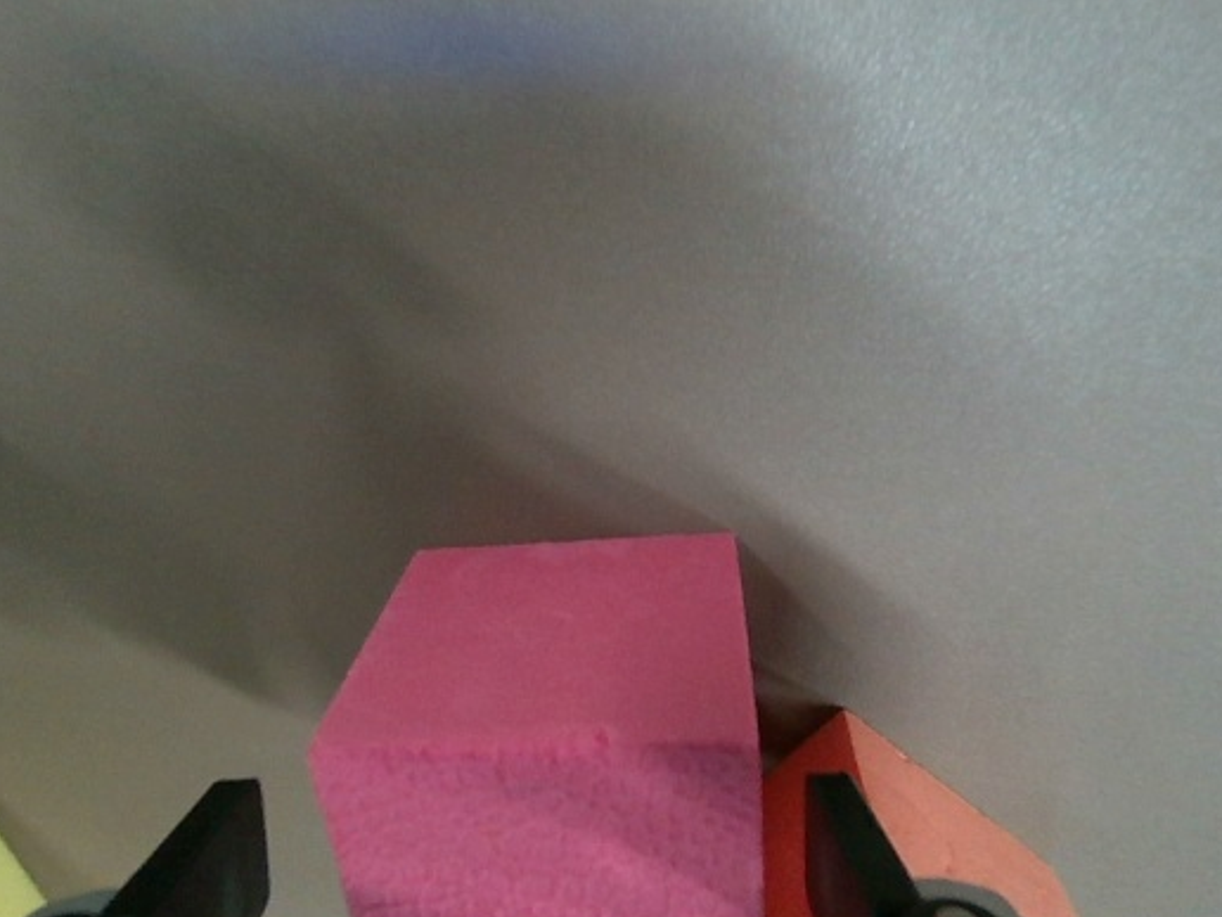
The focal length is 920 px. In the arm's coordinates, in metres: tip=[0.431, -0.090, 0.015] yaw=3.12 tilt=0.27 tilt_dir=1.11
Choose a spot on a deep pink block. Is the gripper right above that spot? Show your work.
Deep pink block: at (548, 811)
Going straight down, the gripper lands at: (537, 790)
Offset right in the picture ~ 0.007 m
Offset up in the picture ~ 0.027 m (measured parallel to the ground, though from here the point appears below the landing spot)
Picture right, in the arm's axes = (cos(yaw), sin(yaw)) = (cos(3.12), sin(3.12)) = (-1.000, 0.022)
Picture up, in the arm's axes = (-sin(yaw), cos(yaw)) = (-0.022, -1.000)
Move = offset right * picture right + offset up * picture up = 0.007 * (-1.000, 0.022) + 0.027 * (-0.022, -1.000) = (-0.008, -0.027) m
Goal = tip + move = (0.431, -0.090) + (-0.008, -0.027) = (0.423, -0.117) m
Distance to move = sqrt((-0.008)**2 + (-0.027)**2) = 0.028 m
Lined up (within 0.02 m)? 0.028 >= 0.02, so no
